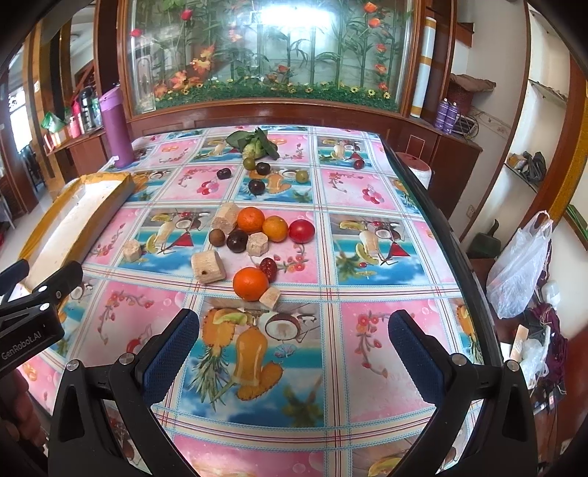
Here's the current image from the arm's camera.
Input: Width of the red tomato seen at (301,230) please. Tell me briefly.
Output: Roughly 3.2cm.
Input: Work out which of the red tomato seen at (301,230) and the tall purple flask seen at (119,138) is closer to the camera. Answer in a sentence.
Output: The red tomato is the nearer one.
